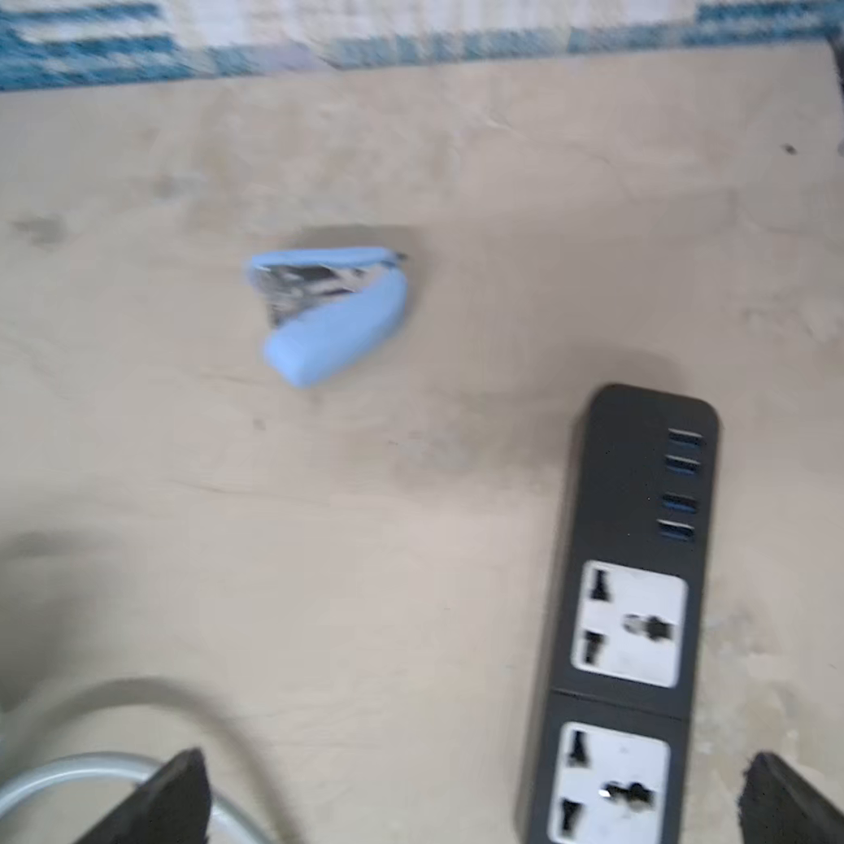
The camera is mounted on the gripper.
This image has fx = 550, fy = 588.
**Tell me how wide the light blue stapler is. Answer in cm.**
5.4

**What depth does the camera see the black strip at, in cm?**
18.8

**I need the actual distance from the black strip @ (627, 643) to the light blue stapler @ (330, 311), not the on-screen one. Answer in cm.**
15.8

